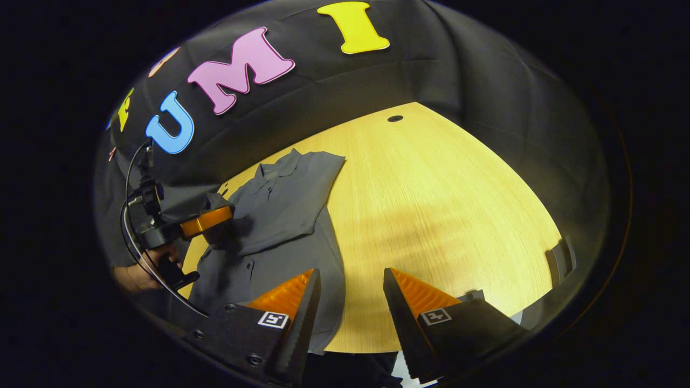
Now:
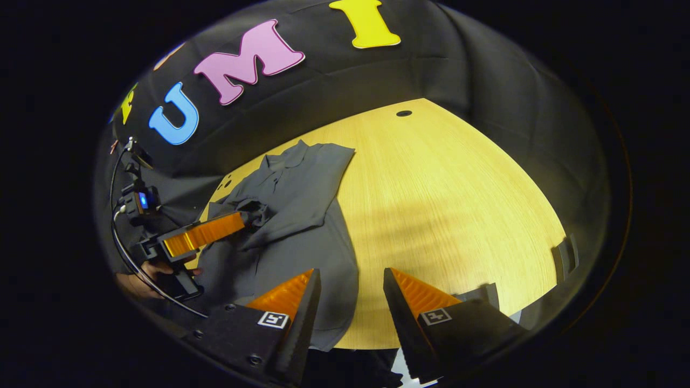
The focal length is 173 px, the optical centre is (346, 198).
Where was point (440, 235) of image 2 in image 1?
[427, 242]
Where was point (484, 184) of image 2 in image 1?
[474, 189]
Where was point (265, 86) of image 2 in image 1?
[257, 95]
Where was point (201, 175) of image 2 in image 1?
[198, 183]
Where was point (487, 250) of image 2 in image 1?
[475, 256]
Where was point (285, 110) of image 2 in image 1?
[278, 118]
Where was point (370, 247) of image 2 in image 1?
[357, 255]
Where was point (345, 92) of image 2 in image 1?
[336, 99]
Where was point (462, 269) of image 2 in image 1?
[449, 276]
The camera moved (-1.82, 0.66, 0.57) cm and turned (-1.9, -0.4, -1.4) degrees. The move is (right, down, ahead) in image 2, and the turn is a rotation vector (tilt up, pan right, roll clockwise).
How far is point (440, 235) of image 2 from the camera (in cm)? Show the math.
In image 1: (427, 242)
Lens distortion: too large to triangulate
Depth by eye ≈ 20.4 cm
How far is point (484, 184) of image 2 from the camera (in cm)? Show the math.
In image 1: (474, 189)
Lens distortion: too large to triangulate
Depth by eye ≈ 21.7 cm
